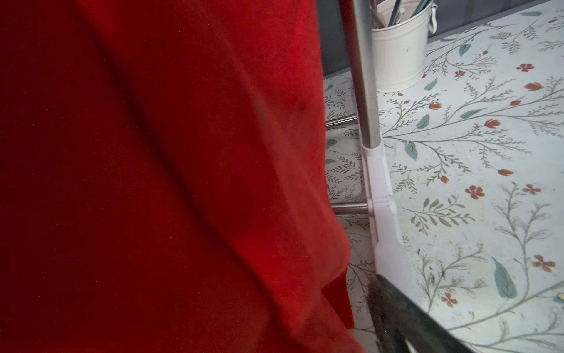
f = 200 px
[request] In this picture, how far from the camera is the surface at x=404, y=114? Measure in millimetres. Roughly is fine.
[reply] 344
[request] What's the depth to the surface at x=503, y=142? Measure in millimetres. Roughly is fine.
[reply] 255
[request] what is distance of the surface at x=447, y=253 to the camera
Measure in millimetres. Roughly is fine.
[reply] 224
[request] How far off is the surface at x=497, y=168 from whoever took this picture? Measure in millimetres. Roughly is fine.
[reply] 243
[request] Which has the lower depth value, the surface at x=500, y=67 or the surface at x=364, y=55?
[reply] surface at x=364, y=55
